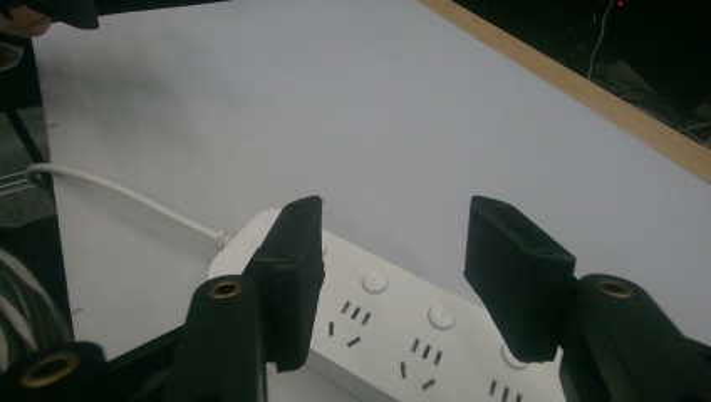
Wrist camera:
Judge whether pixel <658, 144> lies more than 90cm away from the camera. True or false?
false

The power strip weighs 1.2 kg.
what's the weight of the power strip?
1.2 kg

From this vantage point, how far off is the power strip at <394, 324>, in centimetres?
19.5

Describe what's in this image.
A black two-finger gripper is positioned over a white power strip with a cable, lying on a white tabletop with a wooden edge strip.

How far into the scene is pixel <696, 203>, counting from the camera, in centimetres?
32.6

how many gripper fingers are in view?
Two

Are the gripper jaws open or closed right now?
Open

